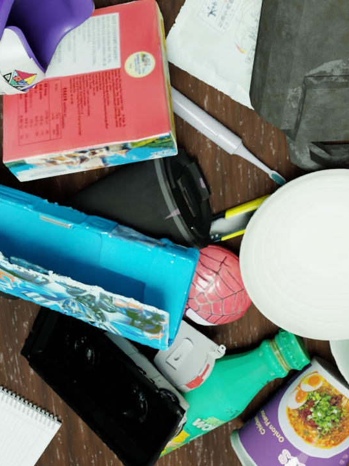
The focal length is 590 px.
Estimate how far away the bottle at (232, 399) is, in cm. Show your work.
Edges: (160, 455), (305, 348)
Physical size ≈ 19.1 cm
Size in the image = √((305 - 160)² + (455 - 348)²) = 180 px
Distance from the camera = focal length · physical size / size in the image = 590 · 19.1 / 180 = 62.6 cm
